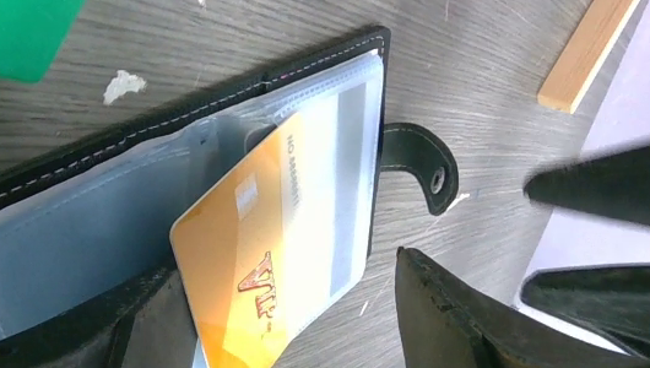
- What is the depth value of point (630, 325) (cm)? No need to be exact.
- About 15 centimetres.
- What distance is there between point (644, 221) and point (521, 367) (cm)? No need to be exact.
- About 14 centimetres.
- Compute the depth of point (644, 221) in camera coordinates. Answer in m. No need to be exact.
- About 0.18 metres.
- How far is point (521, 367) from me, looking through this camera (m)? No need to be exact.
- About 0.06 metres.
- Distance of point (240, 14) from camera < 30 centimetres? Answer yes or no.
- Yes.
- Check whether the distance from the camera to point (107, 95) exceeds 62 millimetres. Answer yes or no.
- Yes.
